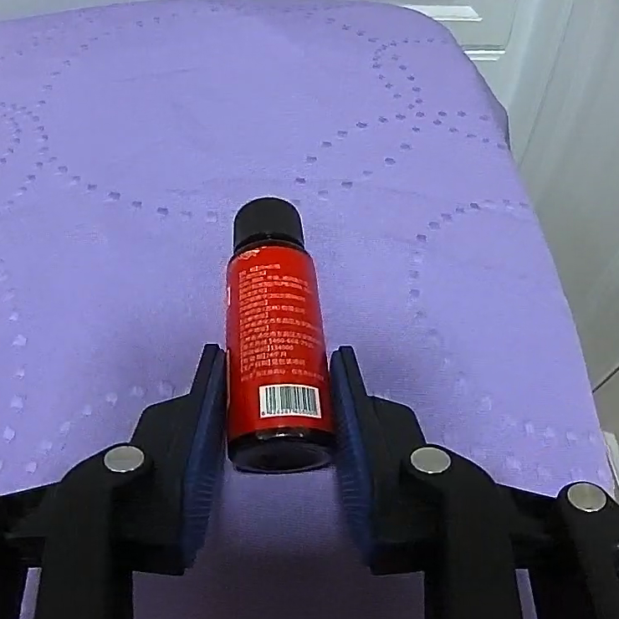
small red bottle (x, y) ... (277, 336)
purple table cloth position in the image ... (111, 164)
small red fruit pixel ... not in view
